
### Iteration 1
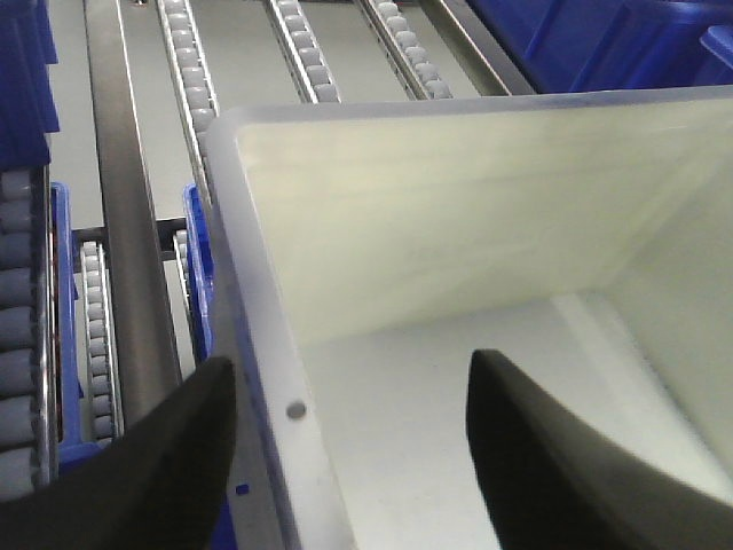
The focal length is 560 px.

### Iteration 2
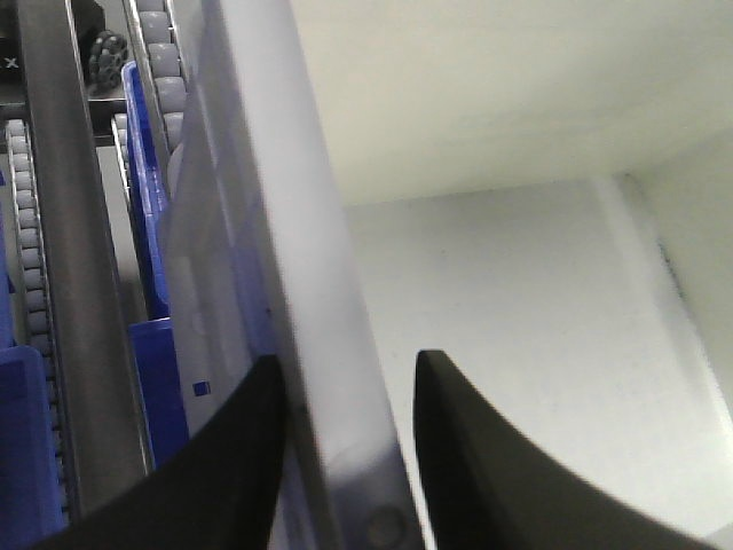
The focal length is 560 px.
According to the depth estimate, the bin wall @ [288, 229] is 4.0 inches from the camera.
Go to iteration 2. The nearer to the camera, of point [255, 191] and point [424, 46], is point [255, 191].
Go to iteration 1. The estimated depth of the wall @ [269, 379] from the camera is 6.9 inches.
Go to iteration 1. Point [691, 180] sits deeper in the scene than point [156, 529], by 13.5 inches.
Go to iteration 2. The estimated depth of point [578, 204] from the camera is 16.4 inches.
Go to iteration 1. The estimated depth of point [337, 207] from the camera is 12.2 inches.
